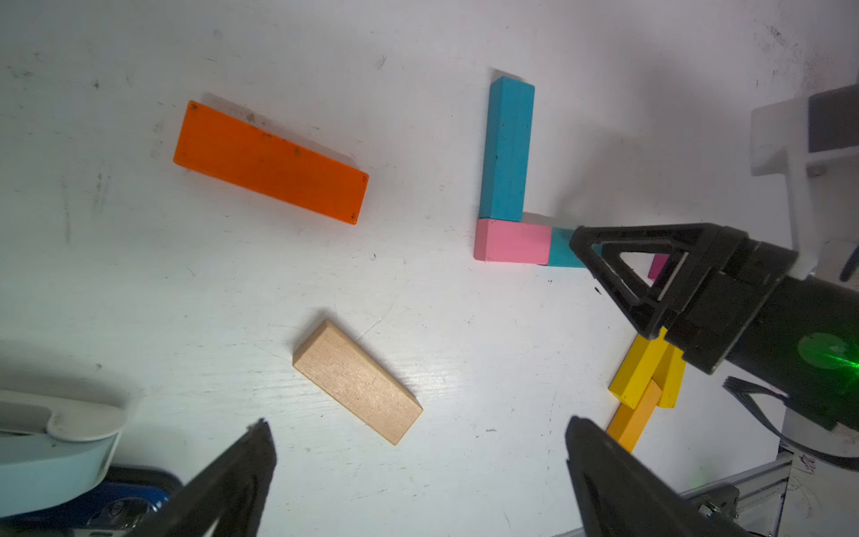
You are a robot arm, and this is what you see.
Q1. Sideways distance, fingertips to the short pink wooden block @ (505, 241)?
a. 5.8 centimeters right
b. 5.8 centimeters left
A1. a

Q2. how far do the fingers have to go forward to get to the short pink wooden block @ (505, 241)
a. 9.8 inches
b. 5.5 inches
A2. b

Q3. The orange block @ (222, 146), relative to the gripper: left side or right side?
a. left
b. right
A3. a

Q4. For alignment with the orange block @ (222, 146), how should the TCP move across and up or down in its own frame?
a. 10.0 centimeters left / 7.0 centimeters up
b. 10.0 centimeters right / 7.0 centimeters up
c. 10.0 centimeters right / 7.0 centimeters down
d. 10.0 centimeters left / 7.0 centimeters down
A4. a

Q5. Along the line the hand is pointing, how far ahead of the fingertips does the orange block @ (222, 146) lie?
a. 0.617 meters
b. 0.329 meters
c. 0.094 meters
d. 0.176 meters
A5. c

